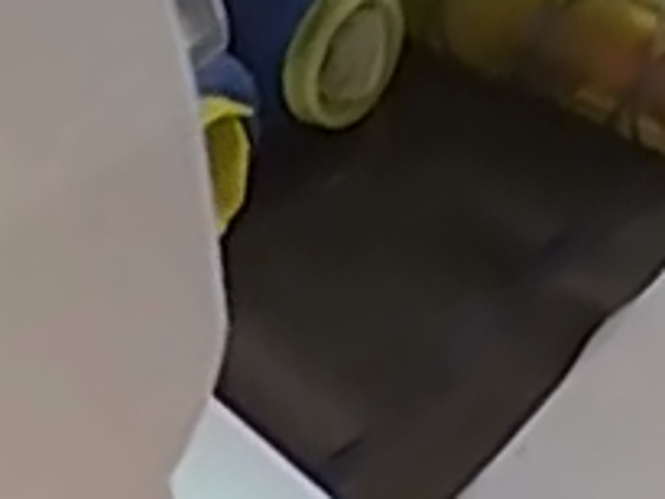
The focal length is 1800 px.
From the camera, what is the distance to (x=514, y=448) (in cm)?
44.2

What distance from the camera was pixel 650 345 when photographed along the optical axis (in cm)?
45.9

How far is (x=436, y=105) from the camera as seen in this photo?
0.505 meters

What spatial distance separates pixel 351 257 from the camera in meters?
0.478

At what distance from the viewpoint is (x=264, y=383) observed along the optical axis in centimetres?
45.6

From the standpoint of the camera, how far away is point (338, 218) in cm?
48.7

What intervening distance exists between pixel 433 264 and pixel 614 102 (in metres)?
0.067

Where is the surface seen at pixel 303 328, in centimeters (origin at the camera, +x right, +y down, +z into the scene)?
(-0.8, 2.1, 46.7)

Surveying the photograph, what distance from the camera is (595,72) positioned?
0.489 m

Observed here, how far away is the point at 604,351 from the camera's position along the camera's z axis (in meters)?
0.459

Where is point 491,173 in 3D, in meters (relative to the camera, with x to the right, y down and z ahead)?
(0.043, -0.020, 0.490)

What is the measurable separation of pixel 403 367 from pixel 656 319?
0.218 feet

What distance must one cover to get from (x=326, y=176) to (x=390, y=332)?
5.7 cm

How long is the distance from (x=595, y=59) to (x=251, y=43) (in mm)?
92

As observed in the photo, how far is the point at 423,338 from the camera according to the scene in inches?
18.01

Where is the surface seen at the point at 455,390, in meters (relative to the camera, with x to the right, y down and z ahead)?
(0.031, 0.035, 0.447)

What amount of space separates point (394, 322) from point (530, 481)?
0.187 ft

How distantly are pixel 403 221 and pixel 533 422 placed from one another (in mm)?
69
